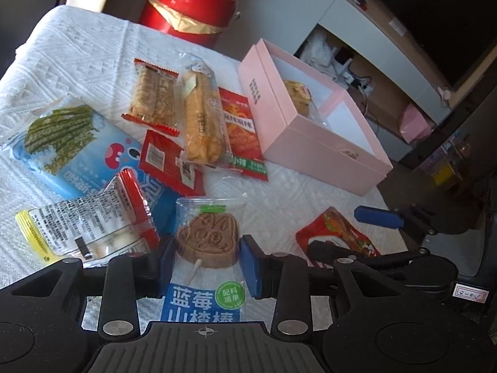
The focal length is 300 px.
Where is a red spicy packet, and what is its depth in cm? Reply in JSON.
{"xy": [160, 159], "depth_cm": 23.1}
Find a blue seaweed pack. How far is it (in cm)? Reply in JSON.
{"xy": [70, 147], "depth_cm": 19.5}
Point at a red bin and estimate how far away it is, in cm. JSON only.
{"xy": [189, 6], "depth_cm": 69.0}
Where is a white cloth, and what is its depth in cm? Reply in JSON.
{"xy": [79, 52], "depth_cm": 29.8}
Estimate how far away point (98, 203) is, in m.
0.15
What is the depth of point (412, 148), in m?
2.29
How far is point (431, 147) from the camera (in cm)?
233.6
